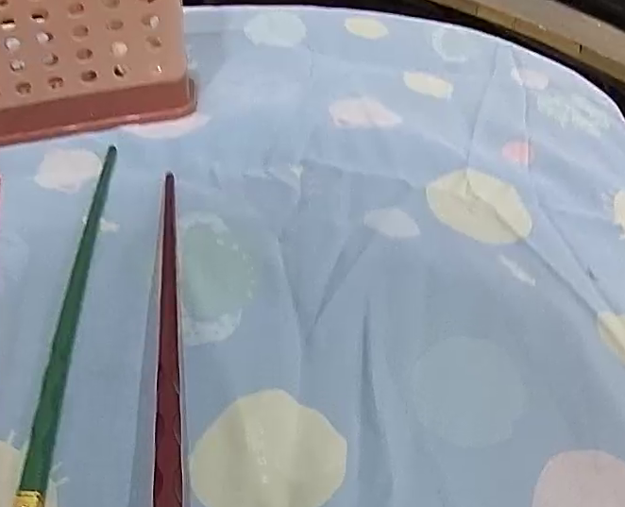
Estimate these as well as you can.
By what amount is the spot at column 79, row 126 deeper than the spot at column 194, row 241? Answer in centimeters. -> 8.0 centimeters
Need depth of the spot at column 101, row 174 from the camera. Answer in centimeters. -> 28.0 centimeters
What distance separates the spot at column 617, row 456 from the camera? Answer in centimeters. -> 17.0 centimeters
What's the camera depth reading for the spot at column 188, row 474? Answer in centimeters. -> 15.6 centimeters
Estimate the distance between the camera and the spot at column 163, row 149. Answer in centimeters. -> 30.0 centimeters
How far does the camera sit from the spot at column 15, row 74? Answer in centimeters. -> 29.5 centimeters
